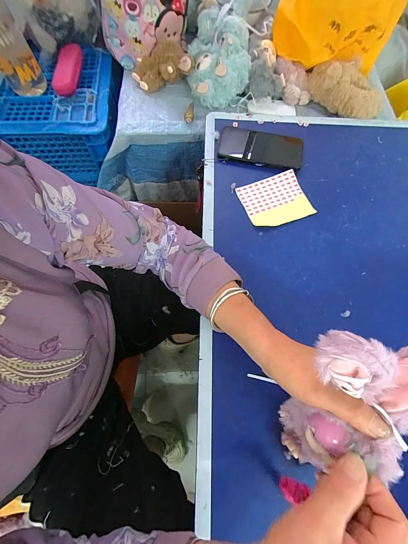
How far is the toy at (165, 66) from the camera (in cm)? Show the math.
Edges: (139, 86), (186, 51)
True span ≈ 13.1 cm
Span in pixels = √((186 - 139)² + (86 - 51)²) = 59 px
Focal length ≈ 250 px
Depth = focal length × true span / span in pixels = 250 × 13.1 / 59 = 55.5 cm
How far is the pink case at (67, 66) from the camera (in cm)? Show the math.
Edges: (73, 43), (60, 96)
True span ≈ 12.1 cm
Span in pixels = √((73 - 60)² + (96 - 43)²) = 55 px
Depth = focal length × true span / span in pixels = 250 × 12.1 / 55 = 55.0 cm
